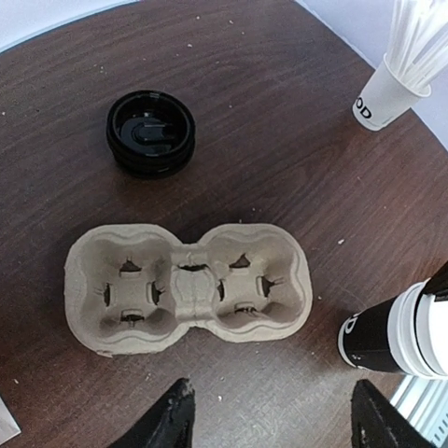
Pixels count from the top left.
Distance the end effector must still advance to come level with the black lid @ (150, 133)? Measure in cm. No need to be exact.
The black lid @ (150, 133): 25 cm.
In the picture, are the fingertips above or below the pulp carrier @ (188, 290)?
In the picture, the fingertips are below the pulp carrier @ (188, 290).
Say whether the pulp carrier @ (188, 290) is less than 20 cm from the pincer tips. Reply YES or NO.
YES.
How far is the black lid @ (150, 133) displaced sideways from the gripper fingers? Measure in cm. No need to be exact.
About 13 cm left, I think.
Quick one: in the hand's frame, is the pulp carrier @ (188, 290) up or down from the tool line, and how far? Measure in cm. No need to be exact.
Go 6 cm down.
